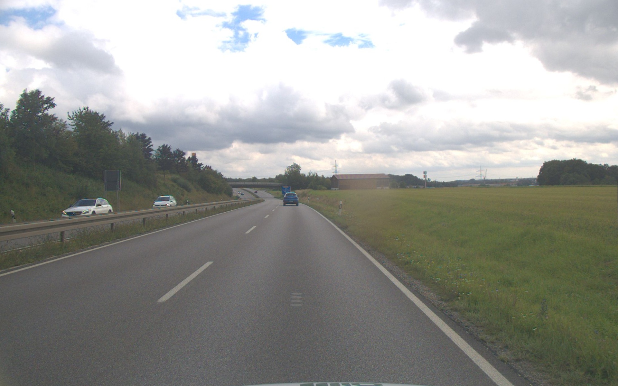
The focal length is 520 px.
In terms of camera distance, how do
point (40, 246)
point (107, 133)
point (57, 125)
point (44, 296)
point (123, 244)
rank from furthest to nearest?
point (107, 133) → point (57, 125) → point (123, 244) → point (40, 246) → point (44, 296)

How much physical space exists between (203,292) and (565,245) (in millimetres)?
8794

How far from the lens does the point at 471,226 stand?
18.8m

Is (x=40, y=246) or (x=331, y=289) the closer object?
(x=331, y=289)

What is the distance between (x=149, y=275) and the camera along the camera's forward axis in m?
9.58

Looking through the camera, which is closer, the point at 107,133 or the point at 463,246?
the point at 463,246

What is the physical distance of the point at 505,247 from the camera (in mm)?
14096

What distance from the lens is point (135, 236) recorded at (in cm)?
1780

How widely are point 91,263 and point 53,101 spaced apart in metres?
51.2

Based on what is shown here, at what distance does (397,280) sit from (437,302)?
1.76 m

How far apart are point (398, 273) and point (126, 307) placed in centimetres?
500

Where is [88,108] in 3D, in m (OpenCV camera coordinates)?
(-30.00, -10.34, 68.97)

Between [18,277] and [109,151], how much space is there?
194 ft

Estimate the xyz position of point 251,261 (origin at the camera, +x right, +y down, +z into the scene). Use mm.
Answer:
(-1366, 1500, 11353)

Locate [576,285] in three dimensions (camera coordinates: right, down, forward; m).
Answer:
(4.61, 1.60, 9.12)

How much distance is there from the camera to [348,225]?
77.7ft

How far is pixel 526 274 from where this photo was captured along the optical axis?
10362 millimetres

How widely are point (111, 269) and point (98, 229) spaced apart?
8071 mm

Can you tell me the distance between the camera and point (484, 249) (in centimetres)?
1460

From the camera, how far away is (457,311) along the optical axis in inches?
267

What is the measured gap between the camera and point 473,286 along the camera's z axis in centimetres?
796

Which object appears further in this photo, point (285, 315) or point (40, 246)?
point (40, 246)

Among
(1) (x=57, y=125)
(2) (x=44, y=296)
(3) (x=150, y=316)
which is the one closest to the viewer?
(3) (x=150, y=316)
